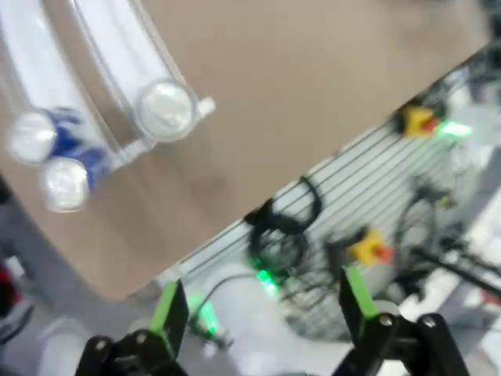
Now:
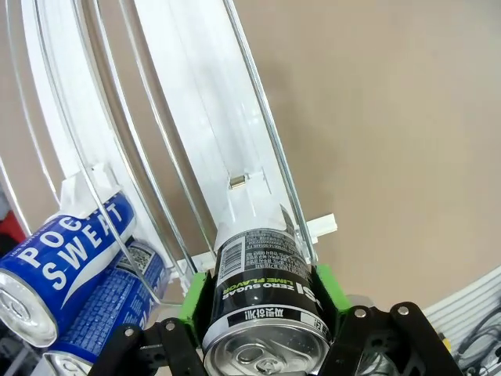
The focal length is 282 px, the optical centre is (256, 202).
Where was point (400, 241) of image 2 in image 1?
[265, 110]
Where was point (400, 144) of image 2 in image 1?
[243, 48]
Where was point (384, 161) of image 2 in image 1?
[236, 60]
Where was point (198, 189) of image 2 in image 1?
[125, 99]
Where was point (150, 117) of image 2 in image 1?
[92, 64]
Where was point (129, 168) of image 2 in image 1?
[82, 96]
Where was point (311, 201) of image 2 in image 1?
[195, 92]
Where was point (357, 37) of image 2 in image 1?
out of view
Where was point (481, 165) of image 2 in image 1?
[312, 52]
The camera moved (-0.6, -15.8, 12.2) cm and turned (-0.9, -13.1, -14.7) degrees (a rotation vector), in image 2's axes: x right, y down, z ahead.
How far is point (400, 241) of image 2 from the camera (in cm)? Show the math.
In image 1: (265, 110)
Lens distortion: too large to triangulate
Depth by eye ≈ 25.2 cm
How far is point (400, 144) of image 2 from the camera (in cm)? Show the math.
In image 1: (243, 48)
Lens distortion: too large to triangulate
Depth by eye ≈ 22.0 cm
